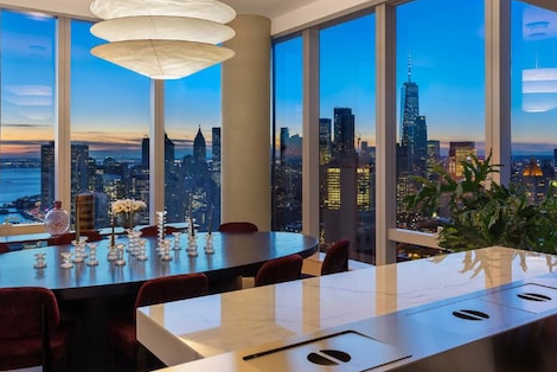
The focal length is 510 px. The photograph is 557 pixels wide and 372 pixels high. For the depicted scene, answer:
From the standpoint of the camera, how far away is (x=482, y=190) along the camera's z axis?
10.3 ft

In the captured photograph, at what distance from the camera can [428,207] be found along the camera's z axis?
3139mm

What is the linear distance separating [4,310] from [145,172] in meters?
3.61

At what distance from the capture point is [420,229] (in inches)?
186

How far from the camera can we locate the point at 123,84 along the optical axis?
5.91 meters

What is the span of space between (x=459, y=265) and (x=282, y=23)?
477 centimetres

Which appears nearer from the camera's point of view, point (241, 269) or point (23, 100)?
point (241, 269)

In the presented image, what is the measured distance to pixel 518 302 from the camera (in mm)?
1369

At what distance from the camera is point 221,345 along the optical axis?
1.12 metres

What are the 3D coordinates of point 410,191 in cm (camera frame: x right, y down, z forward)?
(125, 5, 479)

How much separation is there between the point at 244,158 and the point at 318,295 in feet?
15.6

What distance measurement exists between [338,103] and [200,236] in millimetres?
2324

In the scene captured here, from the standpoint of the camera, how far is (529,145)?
12.4ft

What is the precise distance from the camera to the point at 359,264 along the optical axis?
5.40 meters

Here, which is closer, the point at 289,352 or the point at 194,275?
the point at 289,352

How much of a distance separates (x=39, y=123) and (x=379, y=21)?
375 cm

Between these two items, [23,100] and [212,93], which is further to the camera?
[212,93]

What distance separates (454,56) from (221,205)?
10.9ft

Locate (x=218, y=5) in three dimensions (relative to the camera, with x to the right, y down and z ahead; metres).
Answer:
(-0.41, -1.25, 3.44)

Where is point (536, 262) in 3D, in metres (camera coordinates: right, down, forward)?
(0.98, 0.29, 1.93)

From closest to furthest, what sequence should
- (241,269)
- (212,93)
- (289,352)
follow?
(289,352) < (241,269) < (212,93)

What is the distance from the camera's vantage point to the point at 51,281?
284 cm

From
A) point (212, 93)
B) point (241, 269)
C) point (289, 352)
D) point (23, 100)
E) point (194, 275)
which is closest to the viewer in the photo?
point (289, 352)
